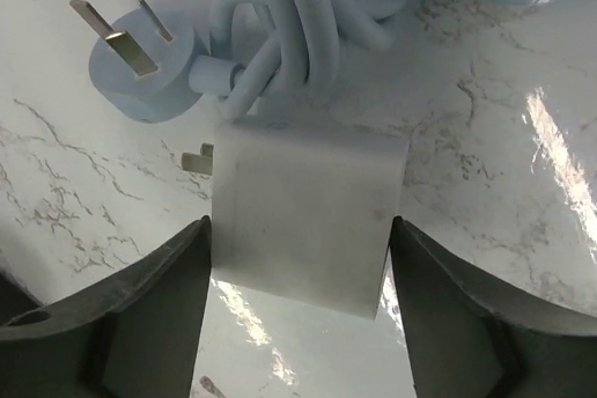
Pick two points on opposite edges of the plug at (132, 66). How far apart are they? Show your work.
Actual span ≈ 3.6 cm
Endpoints: (104, 96), (182, 13)
Apparent span = √((182 - 104)² + (96 - 13)²) = 114 px
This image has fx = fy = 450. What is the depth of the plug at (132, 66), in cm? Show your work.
Depth = focal length · actual span / apparent span = 450 · 3.6 / 114 = 14.2 cm
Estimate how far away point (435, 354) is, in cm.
9.9
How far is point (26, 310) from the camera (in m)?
0.217
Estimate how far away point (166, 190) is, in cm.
18.2
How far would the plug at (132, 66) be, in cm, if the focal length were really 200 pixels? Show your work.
Depth = focal length · actual span / apparent span = 200 · 3.6 / 114 = 6.3 cm
